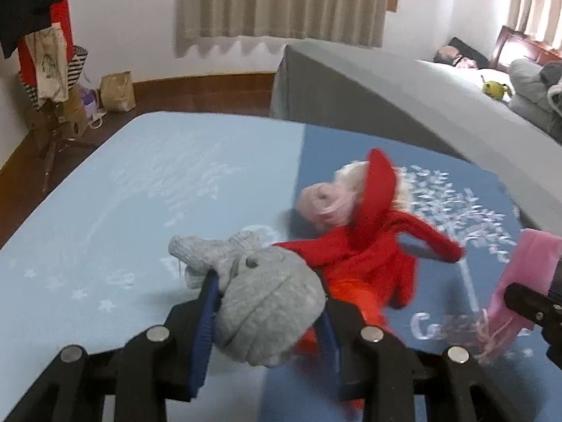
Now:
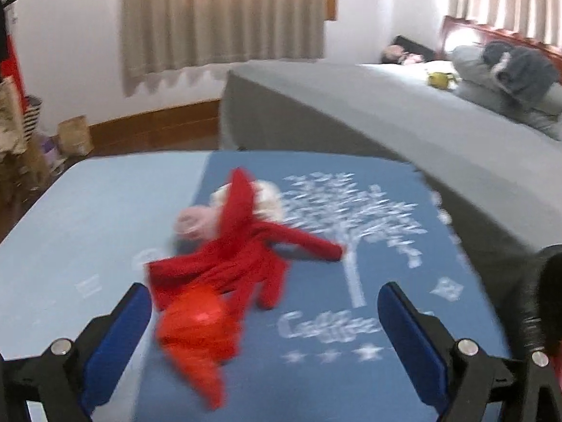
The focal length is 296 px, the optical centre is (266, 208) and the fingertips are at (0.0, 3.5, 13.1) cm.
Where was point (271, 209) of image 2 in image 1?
[404, 199]
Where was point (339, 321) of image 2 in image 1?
[462, 325]
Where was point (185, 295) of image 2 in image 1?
[339, 287]
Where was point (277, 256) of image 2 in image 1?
[405, 251]
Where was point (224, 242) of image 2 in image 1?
[360, 230]
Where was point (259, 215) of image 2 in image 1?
[395, 204]
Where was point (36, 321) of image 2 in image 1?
[108, 298]
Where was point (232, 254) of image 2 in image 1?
[367, 244]
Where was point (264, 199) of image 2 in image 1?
[402, 188]
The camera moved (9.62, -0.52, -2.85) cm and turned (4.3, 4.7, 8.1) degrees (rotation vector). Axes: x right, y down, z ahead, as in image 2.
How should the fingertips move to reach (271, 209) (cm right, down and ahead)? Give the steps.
Match in image 1: (404, 199)
Lens distortion: too large to triangulate
Estimated depth ≈ 28.0 cm
Right of the camera = (x - centre x) × depth / focal length = (271 - 266) × 28.0 / 296 = 0.5 cm
Down from the camera = (y - centre y) × depth / focal length = (209 - 208) × 28.0 / 296 = 0.1 cm
Offset = (right, down, depth) - fingertips = (0.5, 0.1, 28.0) - (0.0, 3.5, 13.1) = (0.5, -3.4, 14.9) cm
Between the fingers? no
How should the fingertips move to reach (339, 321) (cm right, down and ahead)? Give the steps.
Match in image 1: (462, 325)
Lens distortion: too large to triangulate
Estimated depth ≈ 22.2 cm
Right of the camera ≈ 5.9 cm
Down from the camera ≈ 9.1 cm
Offset = (right, down, depth) - fingertips = (5.9, 9.1, 22.2) - (0.0, 3.5, 13.1) = (5.9, 5.6, 9.1) cm
Between the fingers? no
